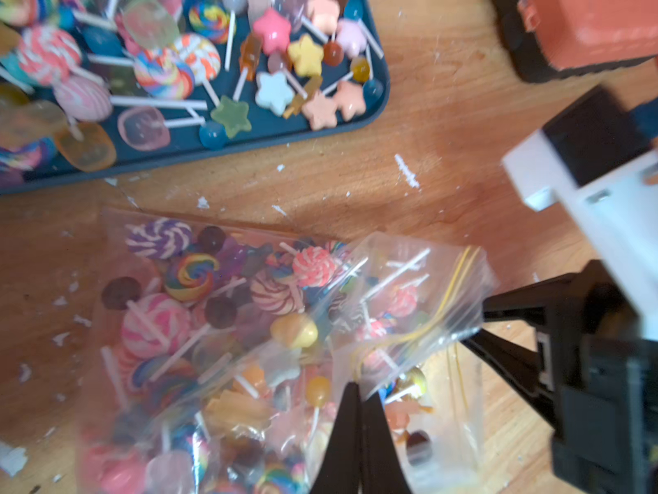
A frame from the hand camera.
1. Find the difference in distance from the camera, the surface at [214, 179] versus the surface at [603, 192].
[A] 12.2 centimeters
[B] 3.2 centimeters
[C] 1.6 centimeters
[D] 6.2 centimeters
D
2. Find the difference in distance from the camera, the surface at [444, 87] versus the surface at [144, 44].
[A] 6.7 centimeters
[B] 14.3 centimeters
A
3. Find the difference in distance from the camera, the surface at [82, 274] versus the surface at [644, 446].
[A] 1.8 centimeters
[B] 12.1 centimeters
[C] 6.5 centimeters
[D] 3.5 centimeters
C
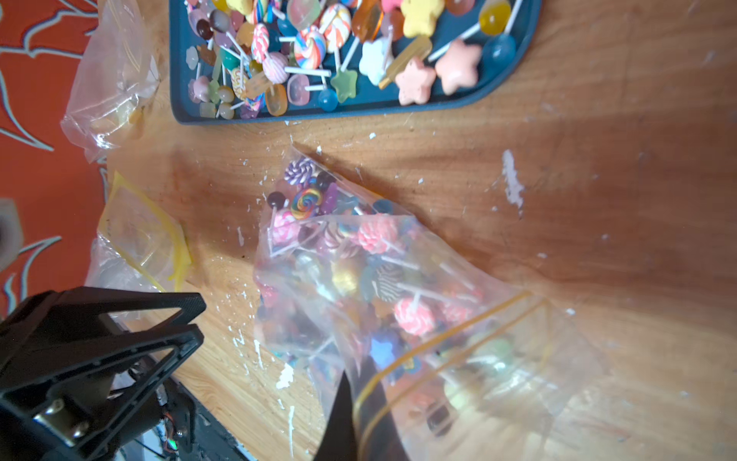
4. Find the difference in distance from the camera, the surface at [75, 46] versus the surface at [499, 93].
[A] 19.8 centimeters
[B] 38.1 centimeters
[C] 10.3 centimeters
B
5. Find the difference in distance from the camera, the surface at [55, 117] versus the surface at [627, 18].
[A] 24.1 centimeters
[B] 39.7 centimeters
B
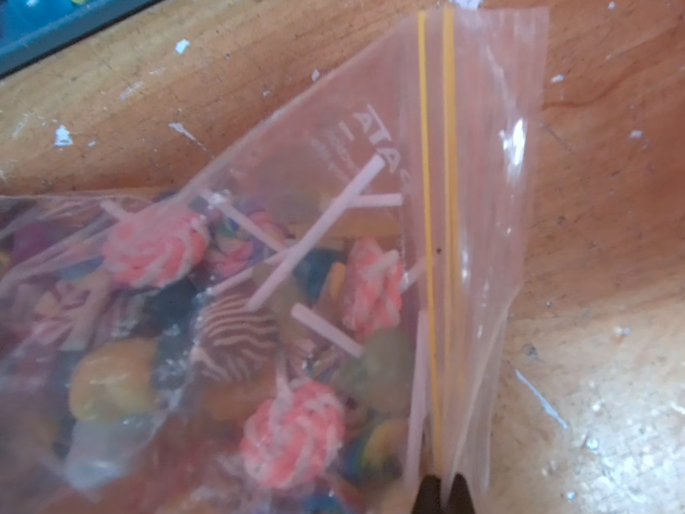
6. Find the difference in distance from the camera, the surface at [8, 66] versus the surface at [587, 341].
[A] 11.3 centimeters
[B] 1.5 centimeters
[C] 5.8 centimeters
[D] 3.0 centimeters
C
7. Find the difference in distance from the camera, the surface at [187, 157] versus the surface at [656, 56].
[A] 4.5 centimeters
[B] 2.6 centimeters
A
